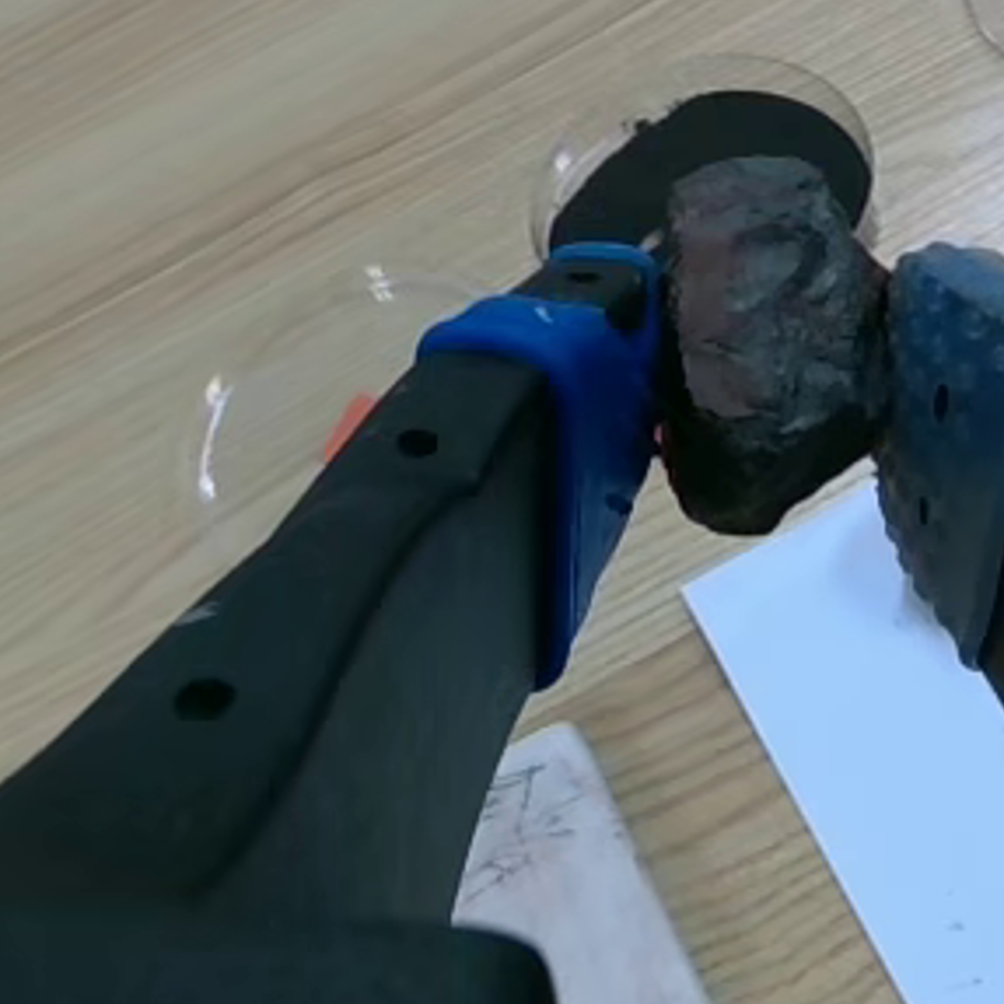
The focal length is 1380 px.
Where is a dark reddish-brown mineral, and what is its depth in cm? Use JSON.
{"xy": [771, 397], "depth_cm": 13.6}
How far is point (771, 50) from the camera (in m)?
0.383
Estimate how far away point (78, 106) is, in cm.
44.7
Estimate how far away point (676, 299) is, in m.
0.141
